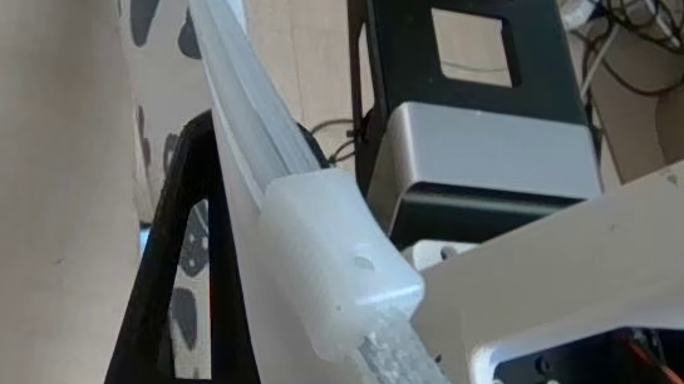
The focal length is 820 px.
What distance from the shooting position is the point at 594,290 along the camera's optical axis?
1.154ft

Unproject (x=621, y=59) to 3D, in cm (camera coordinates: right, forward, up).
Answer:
(50.4, 163.8, 24.8)

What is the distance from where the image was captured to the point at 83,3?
229mm

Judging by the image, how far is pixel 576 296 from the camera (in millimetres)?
359

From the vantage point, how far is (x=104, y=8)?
234 millimetres

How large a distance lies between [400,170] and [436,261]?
0.06 m

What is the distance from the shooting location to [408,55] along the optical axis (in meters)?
0.52

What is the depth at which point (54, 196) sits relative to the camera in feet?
0.67

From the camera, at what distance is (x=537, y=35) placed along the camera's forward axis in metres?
0.58

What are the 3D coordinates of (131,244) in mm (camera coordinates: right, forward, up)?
(-57, 213, -14)

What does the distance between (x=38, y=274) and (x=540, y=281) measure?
9.54 inches

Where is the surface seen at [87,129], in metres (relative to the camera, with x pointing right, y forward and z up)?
(-0.070, 0.216, 0.017)

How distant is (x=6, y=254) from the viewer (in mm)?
191

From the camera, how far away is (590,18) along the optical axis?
1.60 meters
